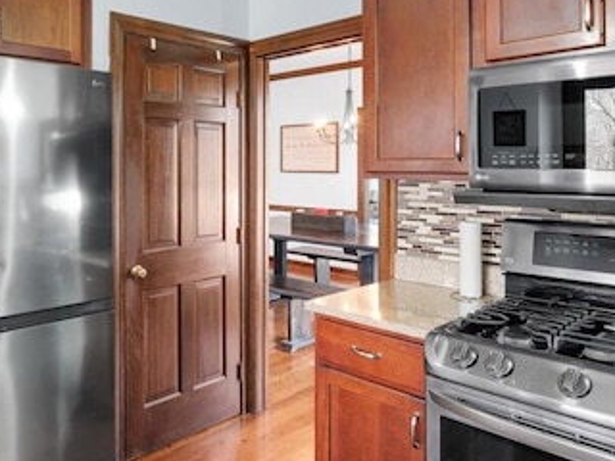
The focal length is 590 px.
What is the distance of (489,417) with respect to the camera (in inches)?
72.0

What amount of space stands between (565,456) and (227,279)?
193 cm

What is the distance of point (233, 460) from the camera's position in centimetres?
297

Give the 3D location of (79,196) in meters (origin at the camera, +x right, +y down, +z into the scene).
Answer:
(-0.90, -0.13, 2.20)

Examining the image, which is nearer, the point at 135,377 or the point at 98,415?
the point at 98,415

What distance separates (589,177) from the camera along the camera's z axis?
194 cm

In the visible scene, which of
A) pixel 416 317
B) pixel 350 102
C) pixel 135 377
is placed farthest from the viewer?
pixel 350 102

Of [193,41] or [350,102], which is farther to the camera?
[350,102]

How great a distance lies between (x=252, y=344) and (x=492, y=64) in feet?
6.71

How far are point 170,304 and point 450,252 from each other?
1360 mm

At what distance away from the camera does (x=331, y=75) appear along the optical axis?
23.8 feet

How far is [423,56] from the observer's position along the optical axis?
2.27m

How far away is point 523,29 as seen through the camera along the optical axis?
2.06m

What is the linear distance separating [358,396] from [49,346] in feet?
3.78

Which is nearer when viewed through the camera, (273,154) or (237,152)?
(237,152)

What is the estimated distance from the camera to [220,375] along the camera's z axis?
3.31 metres

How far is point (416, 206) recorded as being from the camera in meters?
2.74

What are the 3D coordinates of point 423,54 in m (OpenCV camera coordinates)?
(0.42, -0.67, 2.27)

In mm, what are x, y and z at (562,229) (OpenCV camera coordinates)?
(850, -16, 2225)

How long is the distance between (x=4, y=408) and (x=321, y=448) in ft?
3.86

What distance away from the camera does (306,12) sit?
3004 millimetres

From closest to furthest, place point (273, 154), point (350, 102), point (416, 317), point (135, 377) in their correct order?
point (416, 317) → point (135, 377) → point (350, 102) → point (273, 154)

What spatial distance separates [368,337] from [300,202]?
5.64 m
